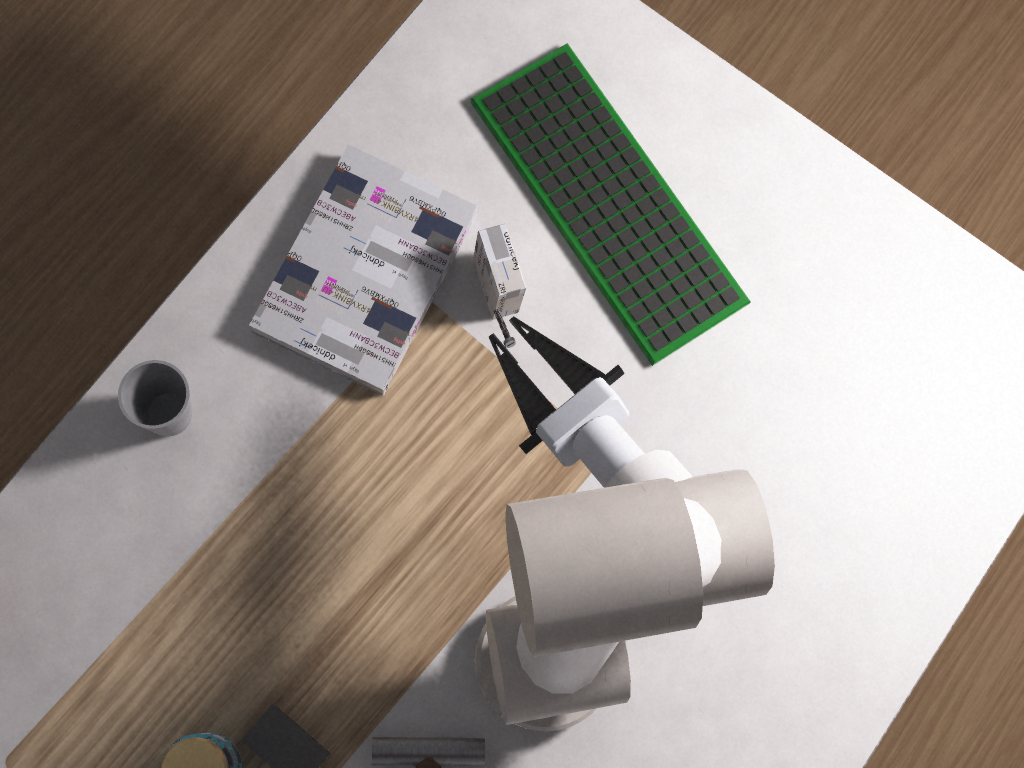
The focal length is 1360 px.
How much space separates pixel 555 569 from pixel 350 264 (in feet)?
2.06

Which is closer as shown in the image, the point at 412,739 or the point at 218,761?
the point at 218,761

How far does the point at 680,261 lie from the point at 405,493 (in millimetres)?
388

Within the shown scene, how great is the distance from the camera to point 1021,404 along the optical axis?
58.55 inches

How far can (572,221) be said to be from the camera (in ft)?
4.85

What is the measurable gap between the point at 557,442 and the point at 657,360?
11.89 inches

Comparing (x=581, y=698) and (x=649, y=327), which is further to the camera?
(x=649, y=327)

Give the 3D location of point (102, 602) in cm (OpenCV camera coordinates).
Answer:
(-40.8, 21.8, 135.6)

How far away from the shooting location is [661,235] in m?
1.48

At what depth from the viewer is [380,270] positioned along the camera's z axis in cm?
143.0

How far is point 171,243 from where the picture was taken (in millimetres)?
2254

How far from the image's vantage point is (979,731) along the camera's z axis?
2181mm

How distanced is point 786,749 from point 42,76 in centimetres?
167.2

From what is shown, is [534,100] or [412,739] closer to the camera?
[412,739]

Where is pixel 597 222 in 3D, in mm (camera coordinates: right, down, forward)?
(93, -175, 1476)

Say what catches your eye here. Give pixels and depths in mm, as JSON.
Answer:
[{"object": "keyboard", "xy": [610, 203], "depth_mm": 1483}, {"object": "hammer", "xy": [428, 751], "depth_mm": 1324}]

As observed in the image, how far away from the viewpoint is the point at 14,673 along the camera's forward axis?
1.33 meters

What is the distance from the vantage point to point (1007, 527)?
1.45 meters
